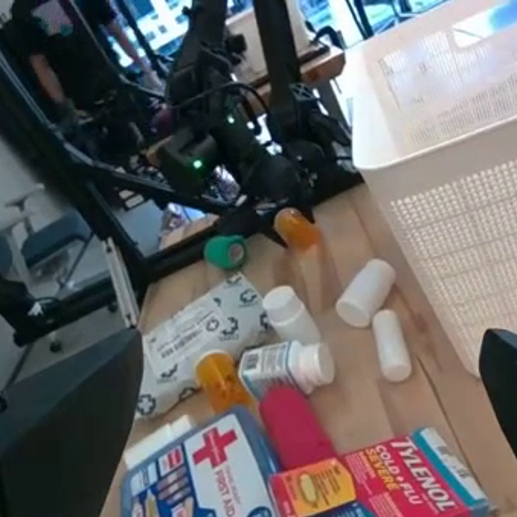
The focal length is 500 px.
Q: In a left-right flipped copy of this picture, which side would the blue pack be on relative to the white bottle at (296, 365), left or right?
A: right
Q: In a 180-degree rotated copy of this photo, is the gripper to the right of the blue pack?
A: no
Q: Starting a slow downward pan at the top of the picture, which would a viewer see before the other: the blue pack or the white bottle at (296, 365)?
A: the white bottle
